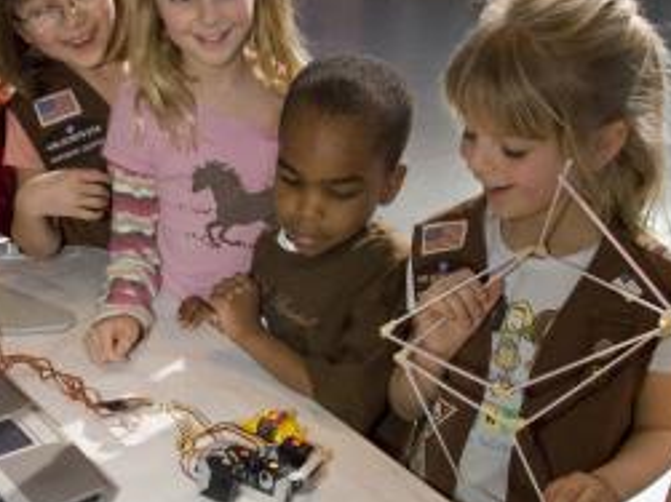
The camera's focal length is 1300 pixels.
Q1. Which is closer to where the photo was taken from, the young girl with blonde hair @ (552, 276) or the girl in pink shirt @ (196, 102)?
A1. young girl with blonde hair

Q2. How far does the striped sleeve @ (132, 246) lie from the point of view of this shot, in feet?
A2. 5.8

